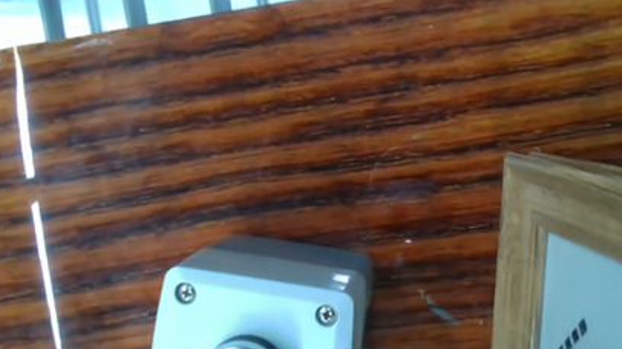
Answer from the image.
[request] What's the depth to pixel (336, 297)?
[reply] Somewhere near 9.7 in.
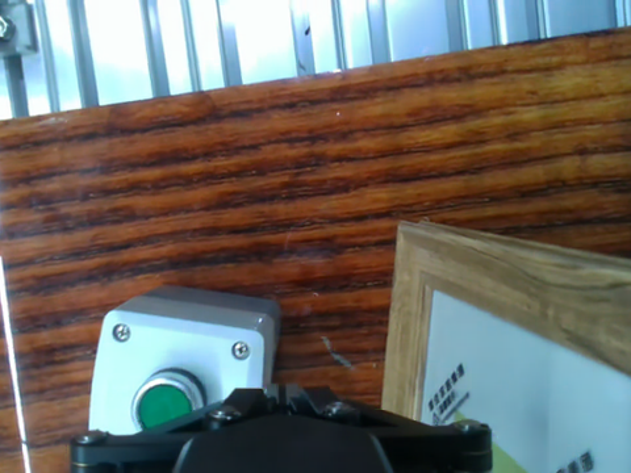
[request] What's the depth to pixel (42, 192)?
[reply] Somewhere near 12.6 in.
